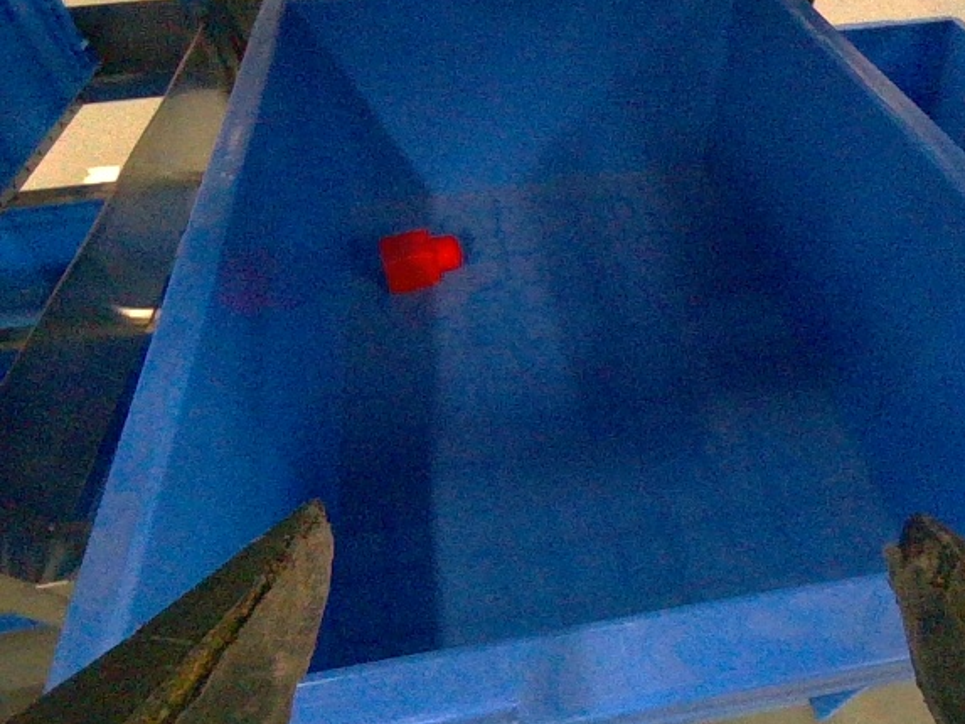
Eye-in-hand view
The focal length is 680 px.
Q1. Tell me how wide the red block is.
[a] 61 mm
[b] 127 mm
A1. a

Q2. Next: the deep blue bin or the red block, which is closer to the camera?
[a] the red block
[b] the deep blue bin
A2. b

